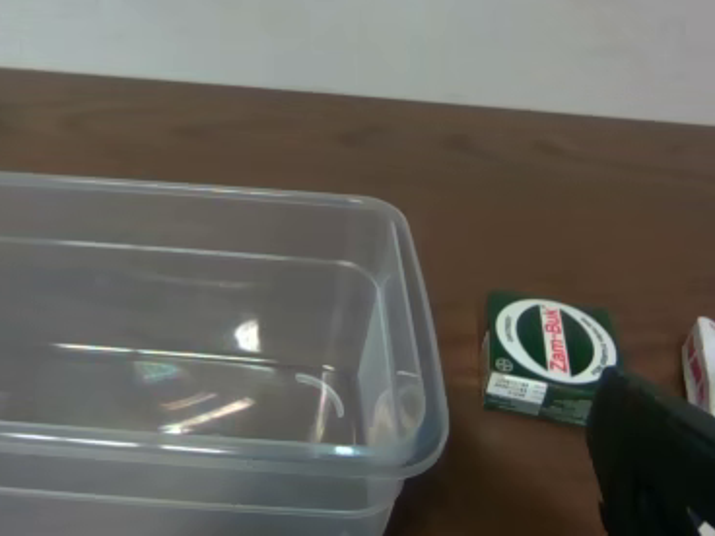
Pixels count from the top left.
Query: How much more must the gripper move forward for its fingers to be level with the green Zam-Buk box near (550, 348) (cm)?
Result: Estimated 16.8 cm.
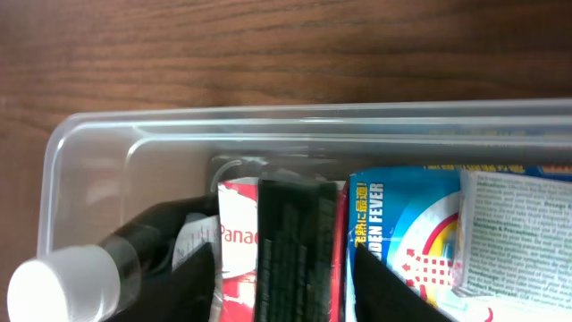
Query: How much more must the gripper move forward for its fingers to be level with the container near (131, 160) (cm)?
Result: Estimated 6.0 cm.
